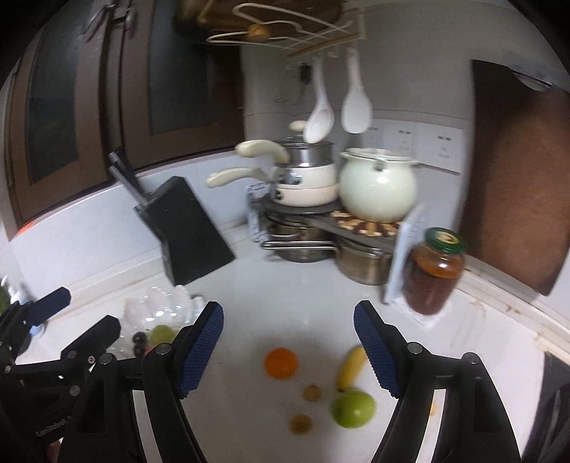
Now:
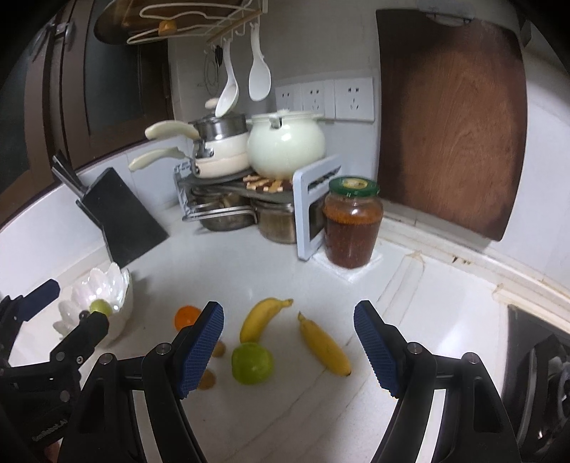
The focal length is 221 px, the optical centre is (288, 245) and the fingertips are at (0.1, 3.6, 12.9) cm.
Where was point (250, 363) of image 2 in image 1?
[352, 408]
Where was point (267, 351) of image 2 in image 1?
[372, 398]
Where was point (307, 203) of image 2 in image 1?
[404, 253]
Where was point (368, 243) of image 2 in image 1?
[447, 293]
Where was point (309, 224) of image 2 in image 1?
[400, 271]
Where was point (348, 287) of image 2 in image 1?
[425, 332]
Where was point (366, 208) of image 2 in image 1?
[454, 263]
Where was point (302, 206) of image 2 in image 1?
[401, 256]
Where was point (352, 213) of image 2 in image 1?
[441, 266]
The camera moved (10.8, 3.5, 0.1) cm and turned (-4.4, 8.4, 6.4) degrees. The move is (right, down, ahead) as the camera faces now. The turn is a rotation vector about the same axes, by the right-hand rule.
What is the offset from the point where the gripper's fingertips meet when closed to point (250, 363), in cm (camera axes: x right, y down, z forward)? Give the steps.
In image 1: (352, 408)
Lens distortion: too large to triangulate
Depth by eye ≈ 20.6 cm
Right of the camera ≈ -4.0 cm
Down from the camera ≈ 12.5 cm
Offset = (right, down, depth) - fingertips = (-4.0, 12.5, 20.6) - (0.1, 3.6, 12.9) = (-4.1, 8.9, 7.7) cm
Between the fingers? no
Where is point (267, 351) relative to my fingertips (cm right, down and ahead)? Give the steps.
In image 1: (372, 398)
Lens distortion: too large to triangulate
Depth by eye ≈ 22.3 cm
Right of the camera ≈ -2.4 cm
Down from the camera ≈ 11.8 cm
Offset = (right, down, depth) - fingertips = (-2.4, 11.8, 22.3) - (0.1, 3.6, 12.9) = (-2.5, 8.2, 9.4) cm
Between the fingers? no
